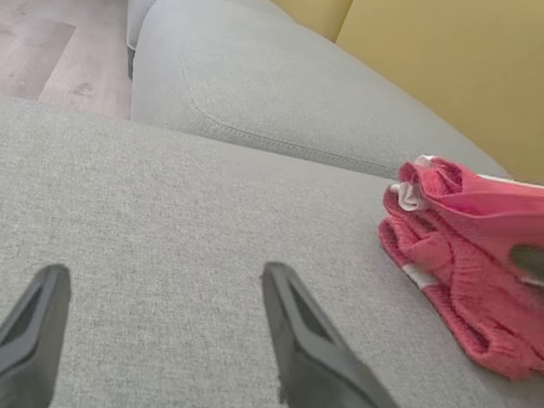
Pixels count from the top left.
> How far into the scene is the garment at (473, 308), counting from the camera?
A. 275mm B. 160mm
A. 275mm
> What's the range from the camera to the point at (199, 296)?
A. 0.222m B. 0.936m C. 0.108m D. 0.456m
A. 0.222m
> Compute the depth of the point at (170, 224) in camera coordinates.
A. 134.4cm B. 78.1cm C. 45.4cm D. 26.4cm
D. 26.4cm
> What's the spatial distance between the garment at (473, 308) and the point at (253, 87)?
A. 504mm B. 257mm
A. 504mm
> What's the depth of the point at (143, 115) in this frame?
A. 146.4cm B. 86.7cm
B. 86.7cm
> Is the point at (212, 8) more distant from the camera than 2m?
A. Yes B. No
B. No
